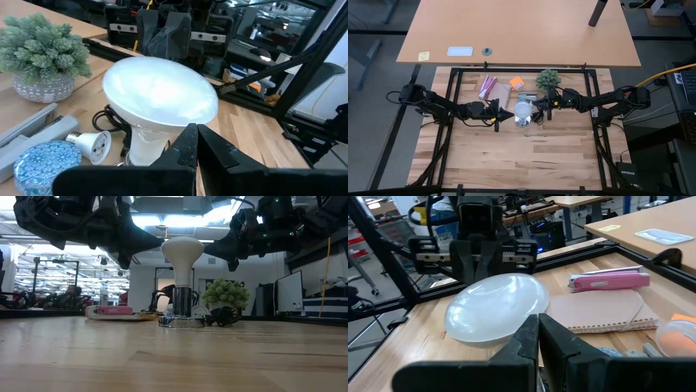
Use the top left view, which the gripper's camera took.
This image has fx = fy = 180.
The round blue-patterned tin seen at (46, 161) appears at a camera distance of 19.0 cm.
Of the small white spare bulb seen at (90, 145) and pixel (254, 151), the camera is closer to the small white spare bulb seen at (90, 145).
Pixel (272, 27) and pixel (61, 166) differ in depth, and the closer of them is pixel (61, 166).
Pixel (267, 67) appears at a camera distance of 84.8 cm.
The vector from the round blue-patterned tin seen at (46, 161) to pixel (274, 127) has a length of 56.4 cm.
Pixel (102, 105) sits 37.0 cm from the camera.
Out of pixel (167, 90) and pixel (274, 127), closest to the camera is pixel (167, 90).
